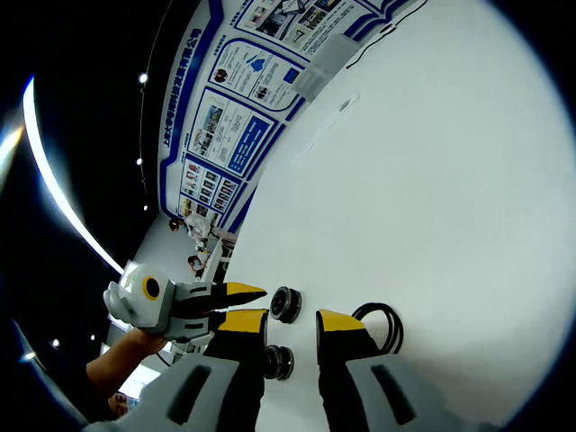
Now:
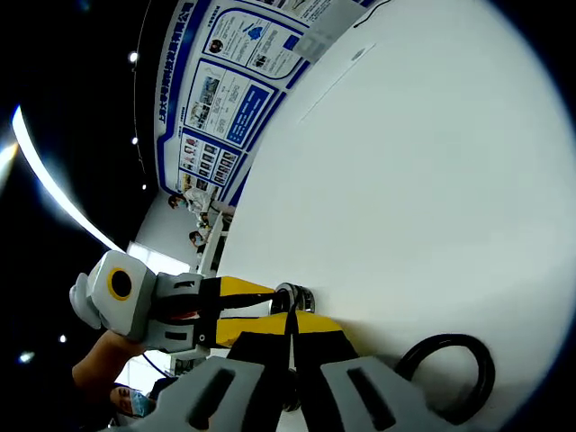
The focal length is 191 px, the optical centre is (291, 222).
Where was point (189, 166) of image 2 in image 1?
[190, 192]
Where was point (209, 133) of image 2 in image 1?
[211, 161]
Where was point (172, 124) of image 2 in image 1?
[176, 149]
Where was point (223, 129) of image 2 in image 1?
[225, 157]
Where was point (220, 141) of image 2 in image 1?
[222, 169]
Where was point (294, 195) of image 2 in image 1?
[290, 228]
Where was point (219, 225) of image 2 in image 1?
[218, 250]
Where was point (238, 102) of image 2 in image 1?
[239, 132]
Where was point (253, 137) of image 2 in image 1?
[253, 167]
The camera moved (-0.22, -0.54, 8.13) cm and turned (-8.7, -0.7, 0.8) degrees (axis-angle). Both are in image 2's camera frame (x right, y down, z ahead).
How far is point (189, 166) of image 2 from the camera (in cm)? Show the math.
In image 1: (190, 192)
Lens distortion: too large to triangulate
Depth by eye ≈ 310.5 cm
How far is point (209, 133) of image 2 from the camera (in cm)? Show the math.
In image 1: (211, 161)
Lens distortion: too large to triangulate
Depth by eye ≈ 243.7 cm
